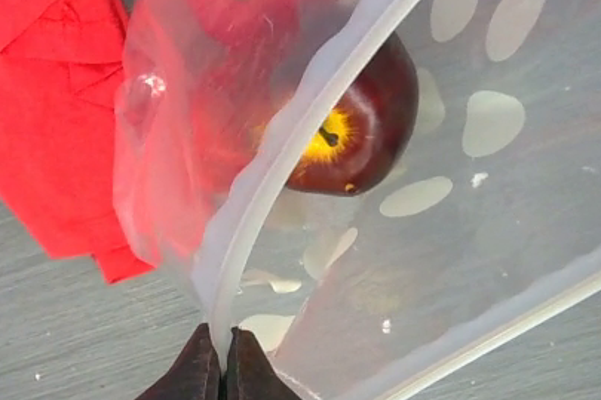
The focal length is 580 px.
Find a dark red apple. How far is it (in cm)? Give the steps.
Position in the image: (365, 134)
Edges: (325, 193), (412, 63)
Size in pixels = sqrt((412 - 325)^2 + (193 - 63)^2) = 156 px
Real size ≈ 6.4 cm
Depth = focal length * real size / size in pixels = 580 * 6.4 / 156 = 23.8 cm
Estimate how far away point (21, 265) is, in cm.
37.8
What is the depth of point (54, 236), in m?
0.359
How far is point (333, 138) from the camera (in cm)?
23.5
